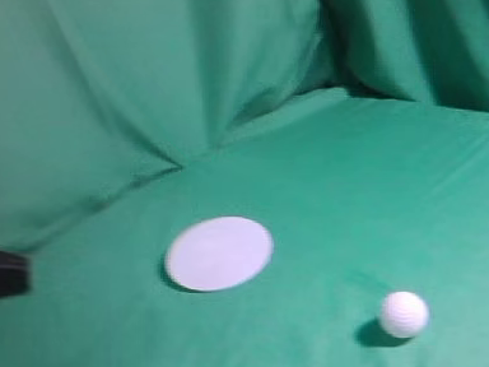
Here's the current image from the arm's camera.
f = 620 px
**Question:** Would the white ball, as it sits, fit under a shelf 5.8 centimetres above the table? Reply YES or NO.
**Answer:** YES

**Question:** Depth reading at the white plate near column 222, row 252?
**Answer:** ~71.1 centimetres

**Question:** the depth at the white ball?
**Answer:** ~52.4 centimetres

